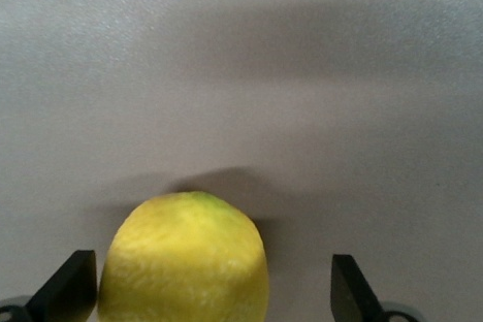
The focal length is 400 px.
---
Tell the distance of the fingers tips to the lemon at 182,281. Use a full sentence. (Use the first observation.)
The straight-line distance between the gripper tips and the lemon at 182,281 is 4.4 cm.
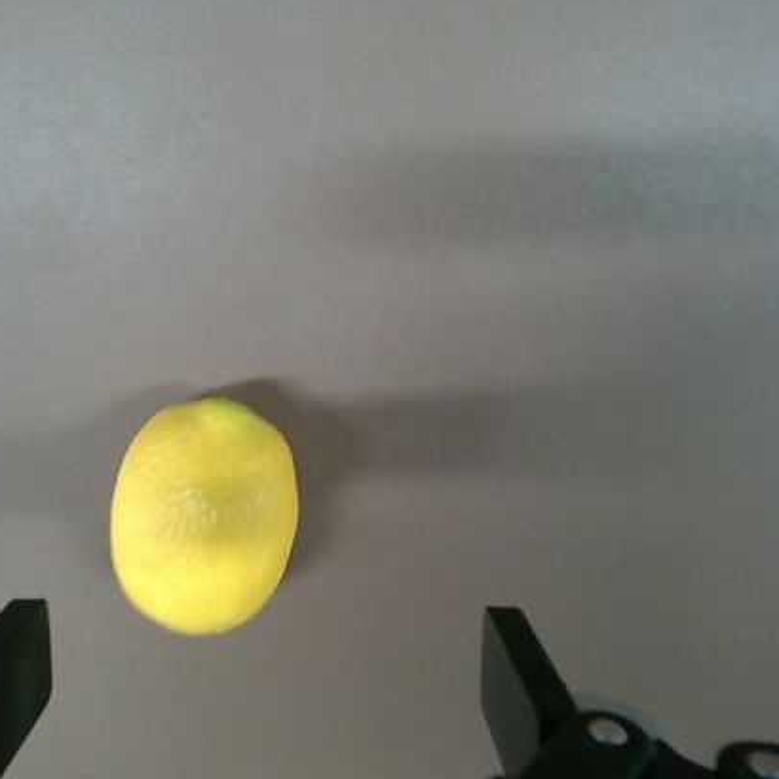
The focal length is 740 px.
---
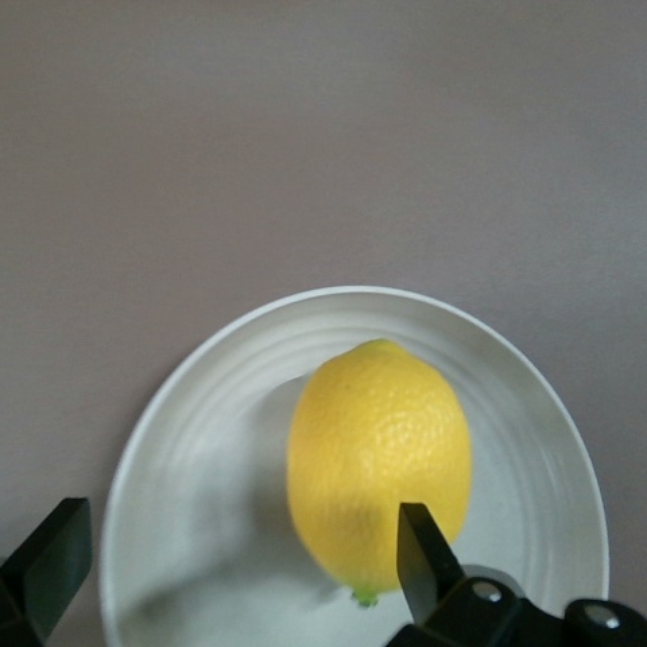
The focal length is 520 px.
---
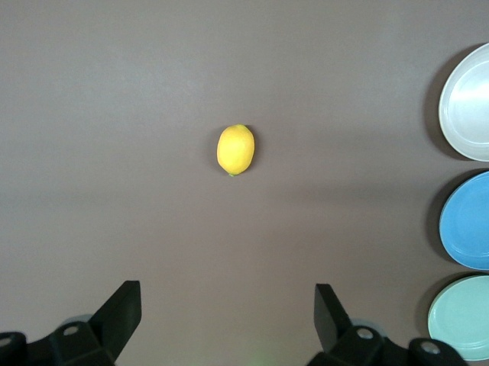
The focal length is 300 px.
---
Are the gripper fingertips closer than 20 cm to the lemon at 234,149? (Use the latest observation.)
no
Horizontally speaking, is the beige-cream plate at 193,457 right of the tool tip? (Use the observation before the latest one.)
no
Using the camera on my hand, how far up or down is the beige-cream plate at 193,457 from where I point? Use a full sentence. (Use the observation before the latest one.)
Viewed through the wrist-mounted camera, the beige-cream plate at 193,457 is displaced vertically from the gripper's boresight by 1.0 cm up.
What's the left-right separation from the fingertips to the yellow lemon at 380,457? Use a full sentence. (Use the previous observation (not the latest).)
The lateral move that lines the hand up with the yellow lemon at 380,457 is 4.2 cm right.
